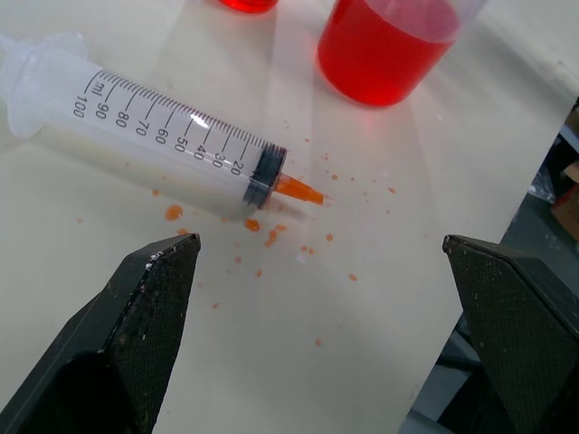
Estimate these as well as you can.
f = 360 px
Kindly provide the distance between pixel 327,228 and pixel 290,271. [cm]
3.6 centimeters

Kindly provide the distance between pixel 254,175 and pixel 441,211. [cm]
13.7 centimeters

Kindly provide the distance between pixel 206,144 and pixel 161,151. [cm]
2.2 centimeters

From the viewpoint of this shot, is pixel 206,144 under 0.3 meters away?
yes

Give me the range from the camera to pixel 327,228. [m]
0.206 meters

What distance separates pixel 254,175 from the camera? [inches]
6.9 inches

